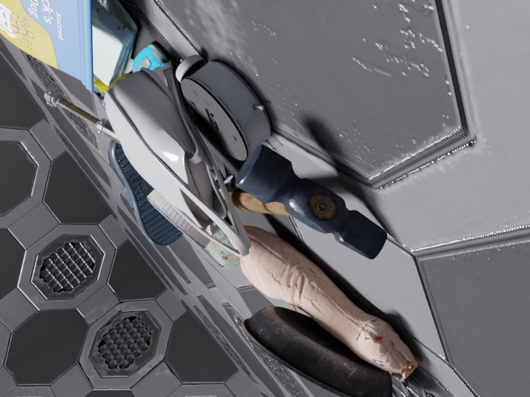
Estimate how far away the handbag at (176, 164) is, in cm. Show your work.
Opposite edges: (139, 71), (241, 257)
True size ≈ 23.4 cm
Apparent size = √((241 - 139)² + (257 - 71)²) = 212 px
Focal length ≈ 670 px
Distance from the camera = focal length × true size / apparent size = 670 × 23.4 / 212 = 74.0 cm
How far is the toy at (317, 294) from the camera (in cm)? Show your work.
Opposite edges: (249, 251), (417, 363)
True size ≈ 23.5 cm
Apparent size = √((417 - 249)² + (363 - 251)²) = 202 px
Distance from the camera = focal length × true size / apparent size = 670 × 23.5 / 202 = 77.9 cm
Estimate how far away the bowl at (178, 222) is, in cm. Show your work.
Opposite edges: (148, 193), (207, 245)
True size ≈ 11.9 cm
Apparent size = √((207 - 148)² + (245 - 193)²) = 79 px
Distance from the camera = focal length × true size / apparent size = 670 × 11.9 / 79 = 100.9 cm
